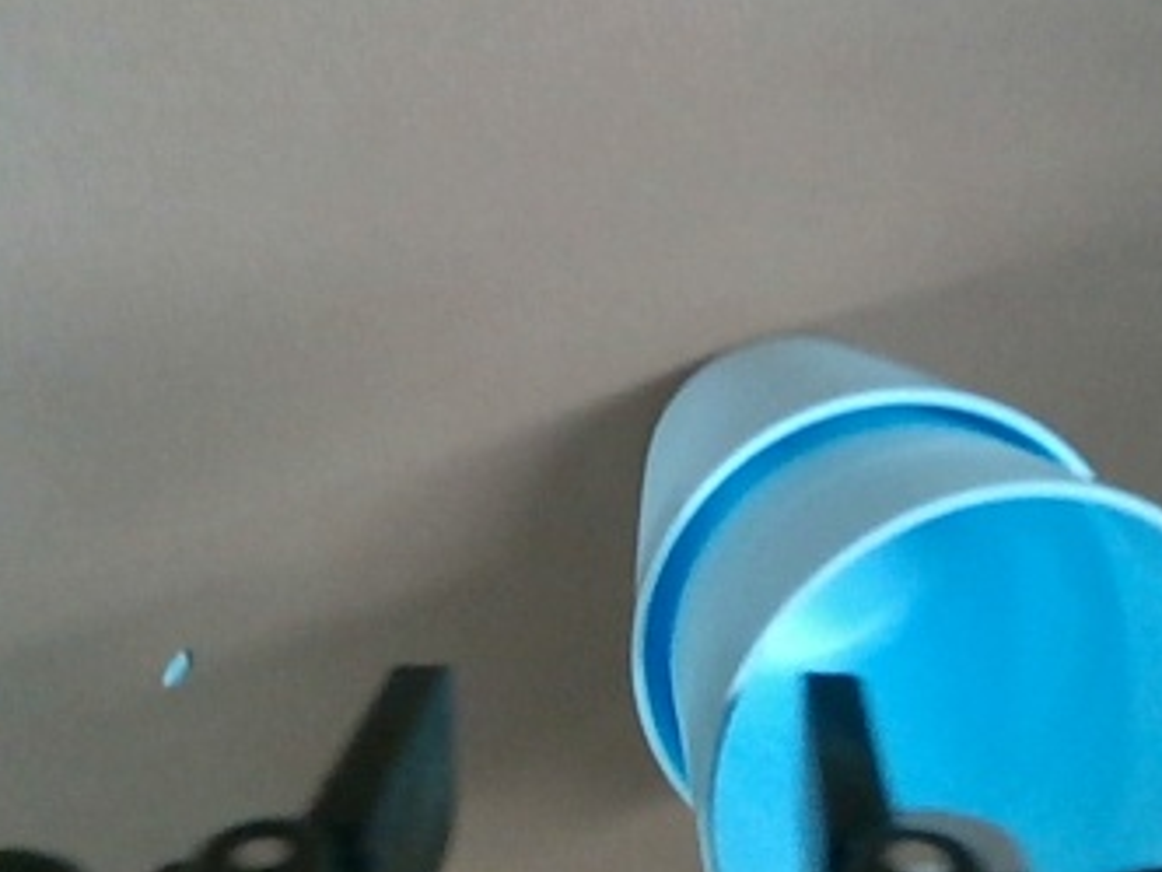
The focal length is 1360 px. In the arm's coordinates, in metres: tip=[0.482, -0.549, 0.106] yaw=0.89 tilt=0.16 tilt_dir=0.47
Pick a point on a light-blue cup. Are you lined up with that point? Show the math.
Light-blue cup: pixel (862, 520)
Where the gripper would land: (577, 509)
Offset right in the image ≈ 0.031 m
Offset up in the image ≈ 0.032 m
Image right, in the arm's axes = (cos(yaw), sin(yaw)) = (cos(0.89), sin(0.89)) = (0.629, 0.777)
Image up, in the arm's axes = (-sin(yaw), cos(yaw)) = (-0.777, 0.629)
Move = offset right × image right + offset up × image up = 0.031 × (0.629, 0.777) + 0.032 × (-0.777, 0.629) = (-0.005, 0.044) m
Target = tip + move = (0.482, -0.549) + (-0.005, 0.044) = (0.477, -0.505) m
Distance to move = √((-0.005)² + 0.044²) = 0.044 m
Lined up (within 0.02 m)? 0.044 ≥ 0.02, so no
